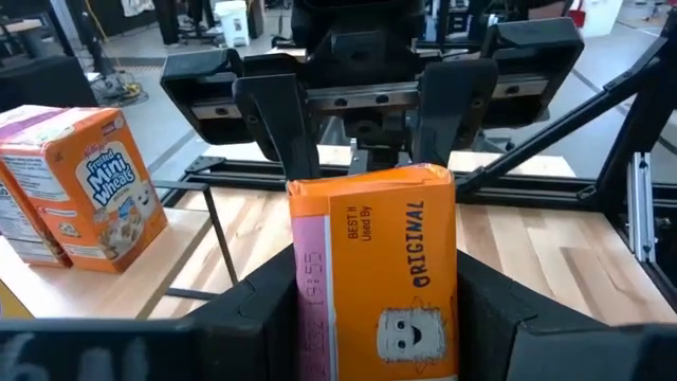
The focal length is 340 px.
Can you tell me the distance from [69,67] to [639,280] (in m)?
3.834

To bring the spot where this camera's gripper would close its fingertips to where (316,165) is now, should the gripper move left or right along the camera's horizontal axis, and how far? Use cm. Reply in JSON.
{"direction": "left", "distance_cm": 2.1}

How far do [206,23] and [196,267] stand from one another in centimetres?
581.2

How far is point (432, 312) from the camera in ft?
0.238

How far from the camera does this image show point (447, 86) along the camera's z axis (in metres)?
0.135

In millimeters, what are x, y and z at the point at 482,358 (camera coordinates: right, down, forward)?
(29, 34, 70)

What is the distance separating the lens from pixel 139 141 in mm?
2911

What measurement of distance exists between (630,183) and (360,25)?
0.554 metres

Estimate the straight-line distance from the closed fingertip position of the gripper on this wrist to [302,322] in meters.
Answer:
0.041

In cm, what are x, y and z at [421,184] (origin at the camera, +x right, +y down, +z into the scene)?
(1.7, -0.2, 7.2)

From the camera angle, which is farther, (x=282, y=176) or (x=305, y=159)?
(x=282, y=176)

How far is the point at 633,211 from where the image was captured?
494 mm

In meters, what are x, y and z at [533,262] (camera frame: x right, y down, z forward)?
(0.270, 0.097, 0.475)

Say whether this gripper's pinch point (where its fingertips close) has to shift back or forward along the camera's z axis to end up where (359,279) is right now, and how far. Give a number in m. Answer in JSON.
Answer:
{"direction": "back", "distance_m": 0.038}

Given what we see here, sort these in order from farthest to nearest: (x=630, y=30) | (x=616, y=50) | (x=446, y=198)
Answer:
1. (x=630, y=30)
2. (x=616, y=50)
3. (x=446, y=198)

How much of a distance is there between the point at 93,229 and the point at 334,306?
265mm

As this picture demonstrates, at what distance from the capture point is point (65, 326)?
0.116 feet

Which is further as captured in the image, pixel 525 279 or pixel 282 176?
pixel 282 176

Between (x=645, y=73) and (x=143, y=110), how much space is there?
3965 mm

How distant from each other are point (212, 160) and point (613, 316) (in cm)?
69.5

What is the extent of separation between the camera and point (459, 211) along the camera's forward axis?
578 millimetres

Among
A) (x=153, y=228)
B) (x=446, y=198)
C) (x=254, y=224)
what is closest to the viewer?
(x=446, y=198)

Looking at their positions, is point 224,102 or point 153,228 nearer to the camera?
point 224,102

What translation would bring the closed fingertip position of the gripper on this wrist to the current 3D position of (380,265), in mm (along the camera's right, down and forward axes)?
(-2, -4, -38)

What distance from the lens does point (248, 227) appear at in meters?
0.564

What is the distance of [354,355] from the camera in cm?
7.3

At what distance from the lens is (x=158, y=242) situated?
1.053 feet
